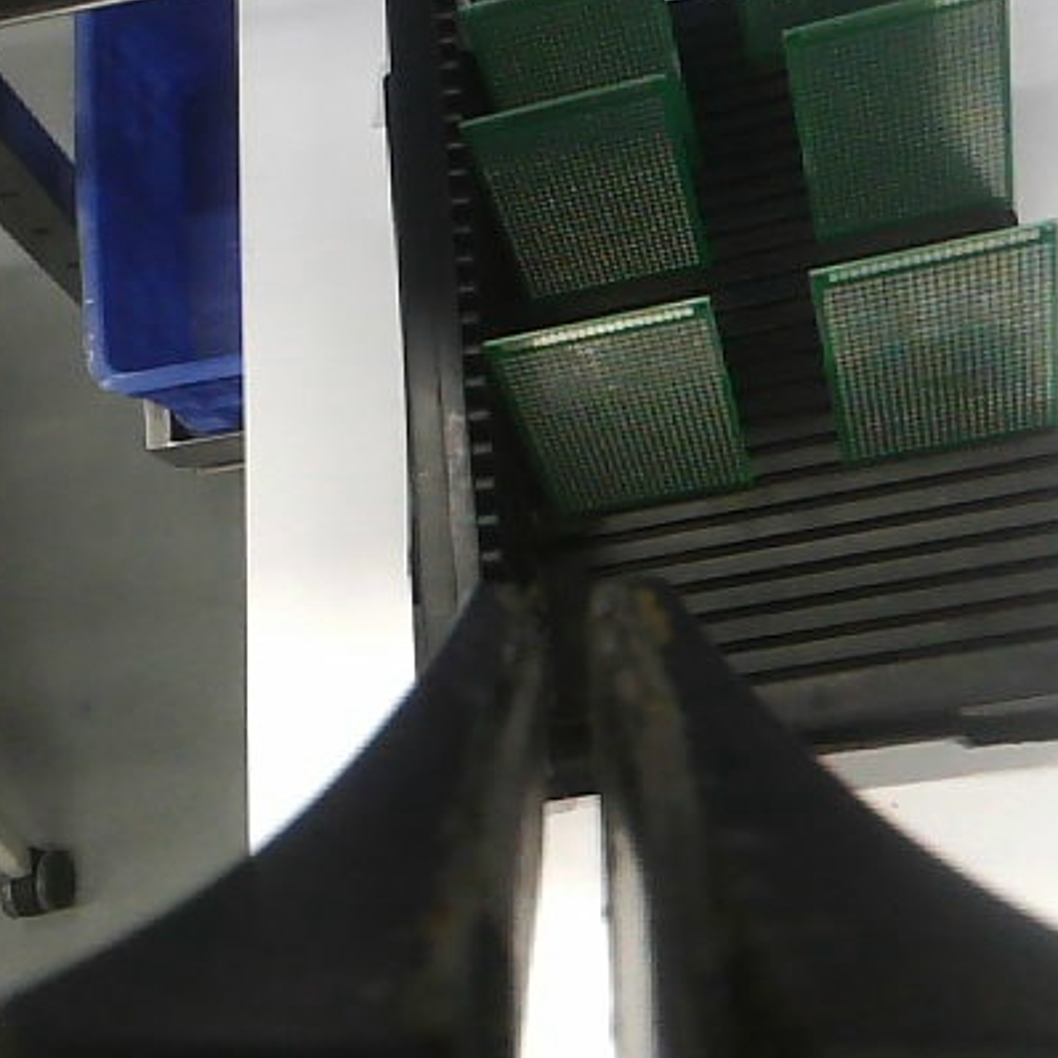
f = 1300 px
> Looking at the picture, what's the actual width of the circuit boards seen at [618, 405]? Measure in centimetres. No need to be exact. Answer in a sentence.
The physical width of the circuit boards seen at [618, 405] comes out to 6 cm.
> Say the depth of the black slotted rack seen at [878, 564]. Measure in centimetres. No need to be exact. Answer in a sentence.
The black slotted rack seen at [878, 564] sits 36 cm from the camera.
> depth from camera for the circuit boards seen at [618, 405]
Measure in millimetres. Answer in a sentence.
Relative to the camera, the circuit boards seen at [618, 405] sits at a depth of 352 mm.
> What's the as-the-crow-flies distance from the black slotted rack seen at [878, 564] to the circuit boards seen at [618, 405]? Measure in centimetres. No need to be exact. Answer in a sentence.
As the crow flies, the black slotted rack seen at [878, 564] to the circuit boards seen at [618, 405] is 8 cm.
